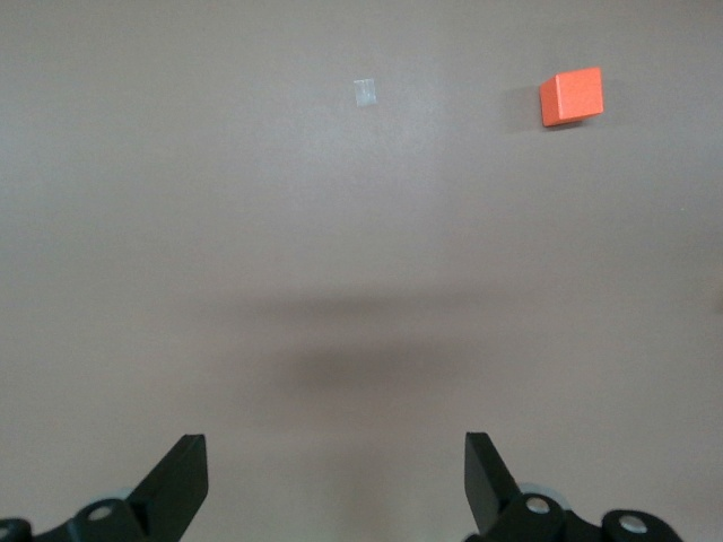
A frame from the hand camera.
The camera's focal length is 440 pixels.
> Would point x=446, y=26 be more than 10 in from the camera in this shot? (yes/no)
yes
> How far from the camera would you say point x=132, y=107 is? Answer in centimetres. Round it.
~53 cm
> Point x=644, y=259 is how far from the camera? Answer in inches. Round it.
~22 in
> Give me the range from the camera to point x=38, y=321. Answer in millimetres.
~586 mm
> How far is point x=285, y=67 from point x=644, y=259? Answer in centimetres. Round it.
~51 cm
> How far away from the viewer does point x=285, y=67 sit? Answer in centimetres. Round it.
~52 cm
